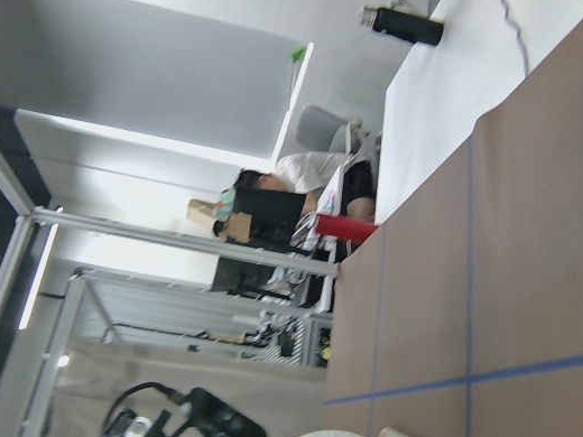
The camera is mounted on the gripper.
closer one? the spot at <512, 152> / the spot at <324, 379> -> the spot at <512, 152>
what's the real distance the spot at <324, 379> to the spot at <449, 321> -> around 57.8cm
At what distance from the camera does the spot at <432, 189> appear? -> around 91.8cm
